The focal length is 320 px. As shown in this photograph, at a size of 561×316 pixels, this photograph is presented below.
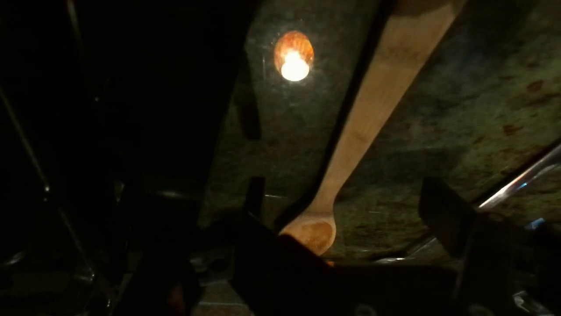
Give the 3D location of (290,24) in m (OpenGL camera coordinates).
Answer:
(0.003, 0.047, -0.113)

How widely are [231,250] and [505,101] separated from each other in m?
0.14

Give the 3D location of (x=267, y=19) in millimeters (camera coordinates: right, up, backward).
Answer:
(-5, 48, -111)

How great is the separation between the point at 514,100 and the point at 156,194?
0.670 ft

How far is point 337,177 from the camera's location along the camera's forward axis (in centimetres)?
18.5

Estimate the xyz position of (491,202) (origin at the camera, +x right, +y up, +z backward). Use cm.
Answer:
(14.0, -2.9, -21.6)

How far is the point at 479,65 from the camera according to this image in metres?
0.13

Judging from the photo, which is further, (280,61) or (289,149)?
(289,149)

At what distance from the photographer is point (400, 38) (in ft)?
0.37

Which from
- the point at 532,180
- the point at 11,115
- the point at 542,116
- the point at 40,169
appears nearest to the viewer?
the point at 11,115

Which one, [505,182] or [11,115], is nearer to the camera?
[11,115]

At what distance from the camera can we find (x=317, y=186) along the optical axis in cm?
19.7

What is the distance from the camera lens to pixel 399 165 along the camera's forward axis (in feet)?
0.61

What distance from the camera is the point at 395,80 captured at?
0.13 metres

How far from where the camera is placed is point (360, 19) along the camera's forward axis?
0.367ft

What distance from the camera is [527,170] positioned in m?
0.19

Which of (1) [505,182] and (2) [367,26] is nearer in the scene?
(2) [367,26]

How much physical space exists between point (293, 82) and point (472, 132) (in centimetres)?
9.7

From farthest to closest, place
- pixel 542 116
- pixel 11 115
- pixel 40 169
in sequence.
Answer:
pixel 542 116, pixel 40 169, pixel 11 115

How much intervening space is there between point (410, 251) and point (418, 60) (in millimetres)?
241

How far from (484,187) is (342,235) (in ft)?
0.38

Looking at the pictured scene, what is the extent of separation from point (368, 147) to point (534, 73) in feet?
0.25

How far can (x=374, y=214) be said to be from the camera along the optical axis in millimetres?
241
